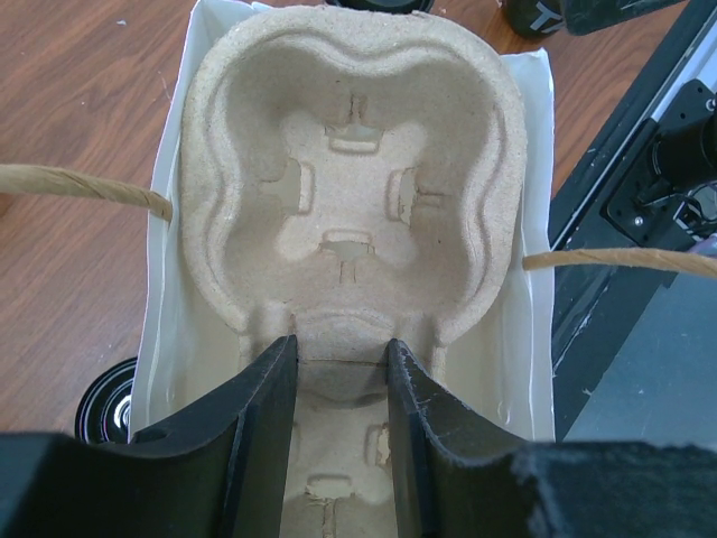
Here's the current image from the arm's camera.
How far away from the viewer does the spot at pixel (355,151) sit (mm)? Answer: Roughly 163 mm
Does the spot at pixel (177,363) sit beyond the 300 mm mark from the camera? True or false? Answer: False
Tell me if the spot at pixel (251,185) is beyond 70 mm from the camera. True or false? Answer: True
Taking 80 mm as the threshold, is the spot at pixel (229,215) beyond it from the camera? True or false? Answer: True
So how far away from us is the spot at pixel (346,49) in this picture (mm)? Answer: Roughly 126 mm
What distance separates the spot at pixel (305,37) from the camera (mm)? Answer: Roughly 124 mm
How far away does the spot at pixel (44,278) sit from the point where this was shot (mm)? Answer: Roughly 345 mm
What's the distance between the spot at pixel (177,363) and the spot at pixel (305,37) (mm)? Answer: Roughly 105 mm
